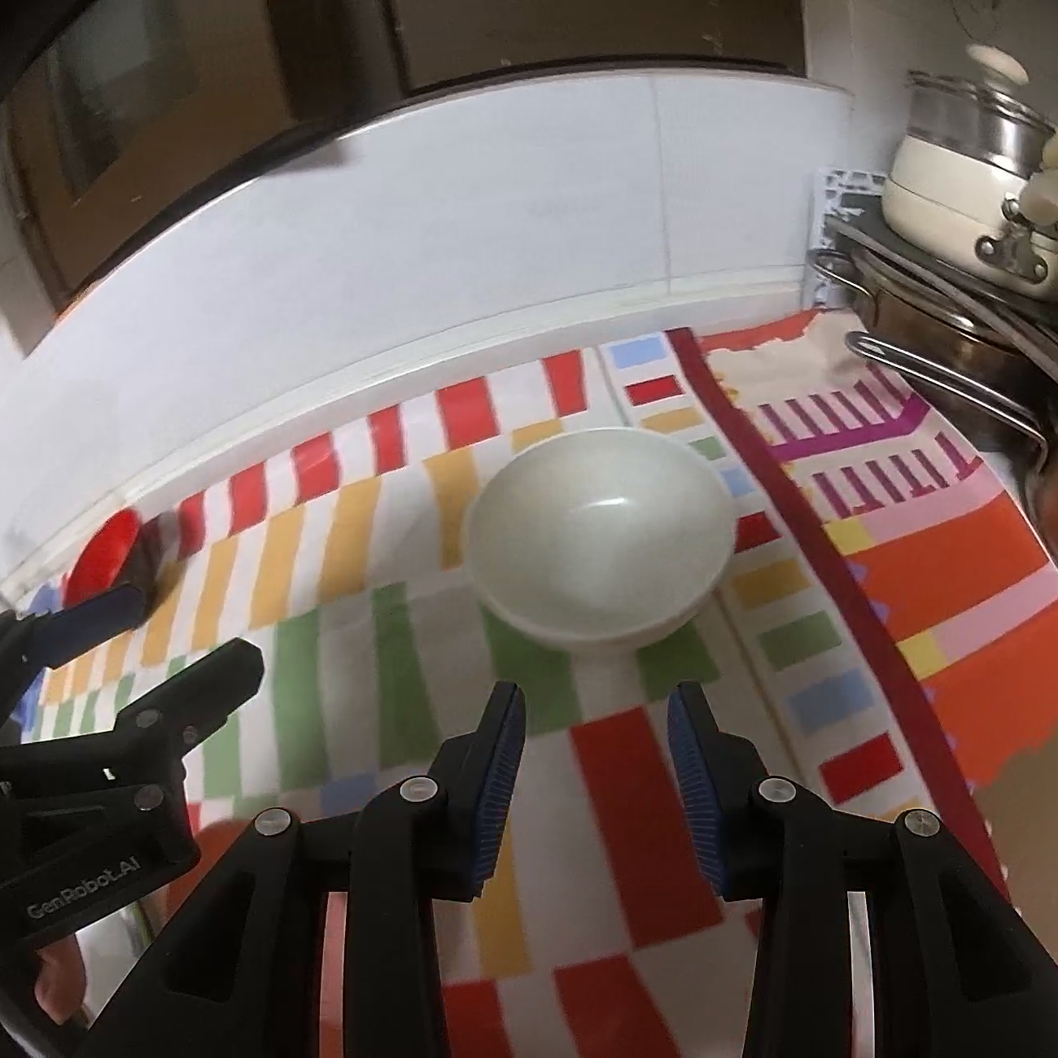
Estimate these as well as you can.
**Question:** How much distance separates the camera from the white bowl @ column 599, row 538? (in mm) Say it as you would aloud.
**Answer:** Two hundred sixty-nine millimetres

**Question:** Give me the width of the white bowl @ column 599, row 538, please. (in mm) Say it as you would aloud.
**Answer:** One hundred nineteen millimetres

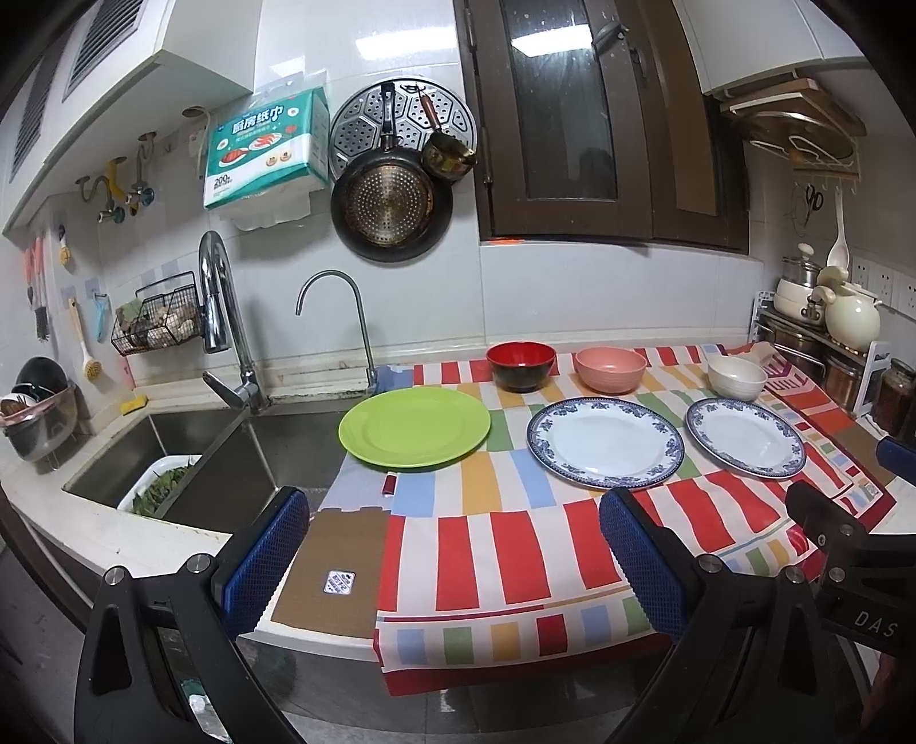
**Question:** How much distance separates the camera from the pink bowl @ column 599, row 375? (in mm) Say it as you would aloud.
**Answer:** Five hundred one millimetres

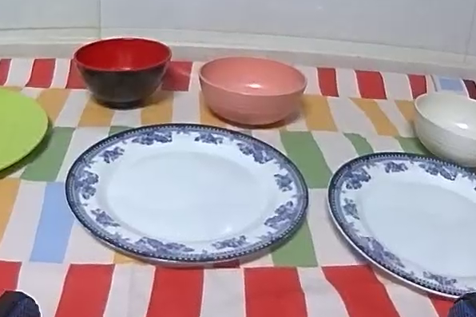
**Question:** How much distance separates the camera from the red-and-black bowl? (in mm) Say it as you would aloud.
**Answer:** Five hundred three millimetres

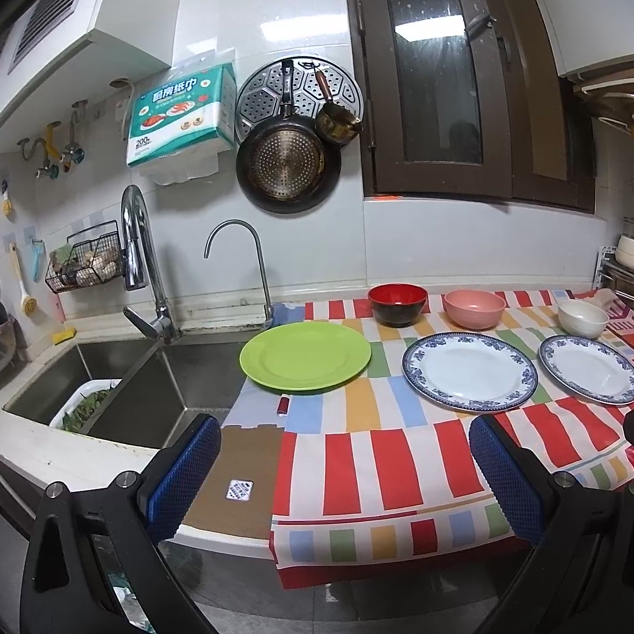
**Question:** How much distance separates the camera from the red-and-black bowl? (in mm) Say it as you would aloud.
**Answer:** Five hundred sixteen millimetres

